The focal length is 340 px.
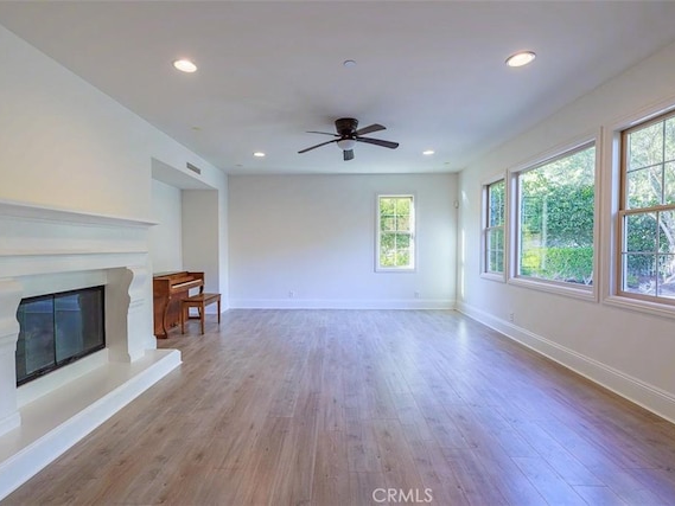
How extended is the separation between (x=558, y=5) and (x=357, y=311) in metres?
5.34

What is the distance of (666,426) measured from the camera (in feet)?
7.62

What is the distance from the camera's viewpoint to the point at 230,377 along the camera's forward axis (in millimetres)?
3260

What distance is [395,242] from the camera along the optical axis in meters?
6.82

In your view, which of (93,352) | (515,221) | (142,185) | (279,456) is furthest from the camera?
(515,221)

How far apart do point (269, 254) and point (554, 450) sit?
18.4 feet

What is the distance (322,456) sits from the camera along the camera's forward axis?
79.4 inches

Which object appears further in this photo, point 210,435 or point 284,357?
point 284,357

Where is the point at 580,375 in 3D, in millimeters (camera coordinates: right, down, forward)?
(2316, 1164, 3230)

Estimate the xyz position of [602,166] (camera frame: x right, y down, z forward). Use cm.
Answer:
(237, -78, 304)

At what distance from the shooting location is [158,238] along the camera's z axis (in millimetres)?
5392

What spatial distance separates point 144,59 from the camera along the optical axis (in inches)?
101

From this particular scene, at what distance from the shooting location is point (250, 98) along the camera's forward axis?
3.21 metres

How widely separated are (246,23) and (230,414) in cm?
268

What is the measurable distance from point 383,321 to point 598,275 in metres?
3.20

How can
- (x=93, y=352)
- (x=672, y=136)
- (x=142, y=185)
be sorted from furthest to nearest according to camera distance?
(x=142, y=185) > (x=93, y=352) > (x=672, y=136)

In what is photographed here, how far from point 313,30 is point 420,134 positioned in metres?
2.41

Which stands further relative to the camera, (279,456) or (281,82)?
(281,82)

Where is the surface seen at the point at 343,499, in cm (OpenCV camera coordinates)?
(3, 121, 167)

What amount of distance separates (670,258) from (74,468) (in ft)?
13.7

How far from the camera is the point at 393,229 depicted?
22.3 feet

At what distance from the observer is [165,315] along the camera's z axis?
4.69 meters

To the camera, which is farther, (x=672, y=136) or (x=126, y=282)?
(x=126, y=282)
